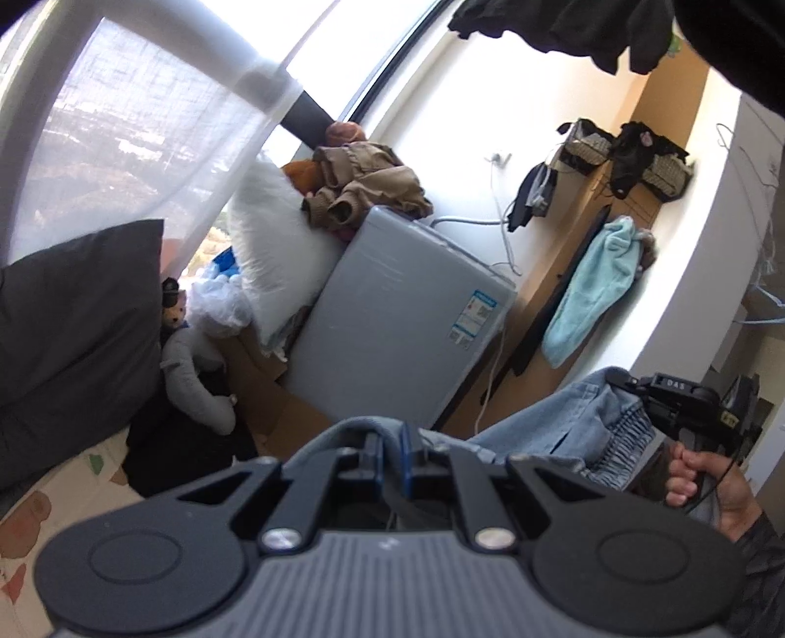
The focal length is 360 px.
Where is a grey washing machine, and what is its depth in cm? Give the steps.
Location: (392, 314)
Opposite edges: (323, 290), (466, 376)
Size in the image = √((466 − 323)² + (376 − 290)²) = 167 px
Physical size ≈ 43.6 cm
Depth = focal length × physical size ÷ size in the image = 360 × 43.6 ÷ 167 = 94.0 cm
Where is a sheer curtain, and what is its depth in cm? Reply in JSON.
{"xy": [146, 146], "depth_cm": 51.8}
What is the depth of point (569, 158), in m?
0.98
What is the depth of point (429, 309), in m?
0.88
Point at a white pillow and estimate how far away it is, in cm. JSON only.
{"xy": [275, 245], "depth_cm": 84.5}
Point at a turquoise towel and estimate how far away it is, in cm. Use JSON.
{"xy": [594, 284], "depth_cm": 93.3}
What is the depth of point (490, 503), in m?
0.07
